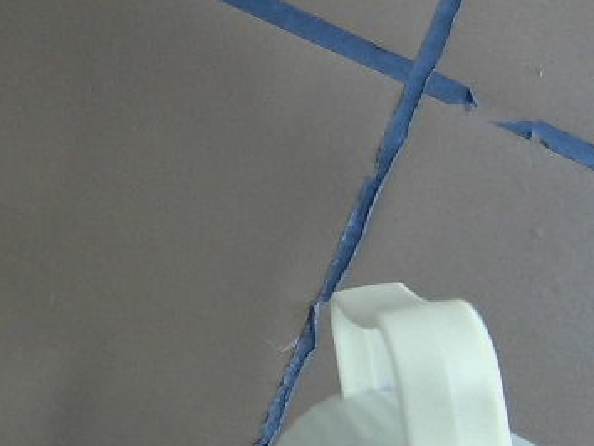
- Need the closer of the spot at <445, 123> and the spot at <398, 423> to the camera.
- The nearer one is the spot at <398, 423>.
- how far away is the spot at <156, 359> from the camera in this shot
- The depth is 32.7 cm.
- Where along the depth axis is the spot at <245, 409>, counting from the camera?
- 34.0 cm, roughly.
